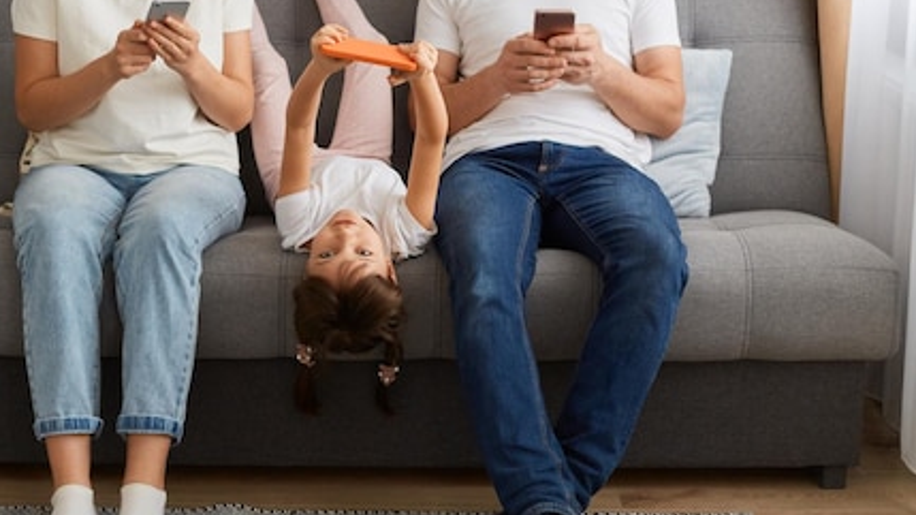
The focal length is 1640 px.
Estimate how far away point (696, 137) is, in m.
3.070
